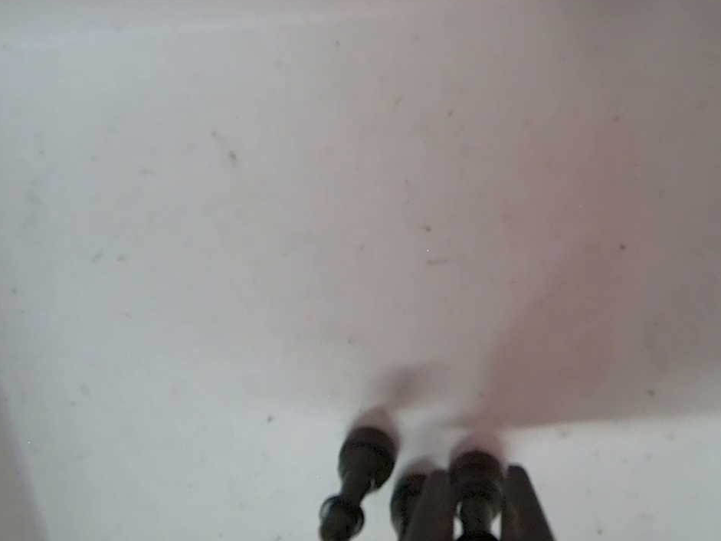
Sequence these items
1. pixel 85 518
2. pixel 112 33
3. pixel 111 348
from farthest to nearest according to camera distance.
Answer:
1. pixel 85 518
2. pixel 111 348
3. pixel 112 33

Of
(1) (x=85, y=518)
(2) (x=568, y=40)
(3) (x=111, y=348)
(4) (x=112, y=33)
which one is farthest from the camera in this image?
(1) (x=85, y=518)

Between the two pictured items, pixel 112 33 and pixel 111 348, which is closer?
pixel 112 33

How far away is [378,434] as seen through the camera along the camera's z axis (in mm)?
117

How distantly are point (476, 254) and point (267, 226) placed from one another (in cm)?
4.2

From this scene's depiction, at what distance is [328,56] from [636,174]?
0.060 metres

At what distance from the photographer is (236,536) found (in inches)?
5.48

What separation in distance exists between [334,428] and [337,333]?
22 mm

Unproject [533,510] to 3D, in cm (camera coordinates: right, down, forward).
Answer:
(2.7, 3.5, 8.1)

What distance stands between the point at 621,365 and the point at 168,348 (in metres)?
0.096

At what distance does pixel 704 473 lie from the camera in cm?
10.2

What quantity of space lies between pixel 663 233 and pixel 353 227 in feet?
0.196

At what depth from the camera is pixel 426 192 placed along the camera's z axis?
97mm

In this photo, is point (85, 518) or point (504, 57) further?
point (85, 518)

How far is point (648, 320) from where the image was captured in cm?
9.4

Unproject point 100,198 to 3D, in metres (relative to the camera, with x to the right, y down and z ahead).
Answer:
(-0.050, -0.015, 0.117)

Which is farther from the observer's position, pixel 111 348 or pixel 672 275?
pixel 111 348

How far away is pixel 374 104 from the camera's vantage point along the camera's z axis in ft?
0.309

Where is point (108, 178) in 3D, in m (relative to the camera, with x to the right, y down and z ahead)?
(-0.048, -0.018, 0.115)

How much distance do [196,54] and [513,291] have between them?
7.3 cm

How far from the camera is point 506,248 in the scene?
0.097 meters

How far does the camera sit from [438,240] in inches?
3.93

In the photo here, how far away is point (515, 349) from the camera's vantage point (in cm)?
10.4
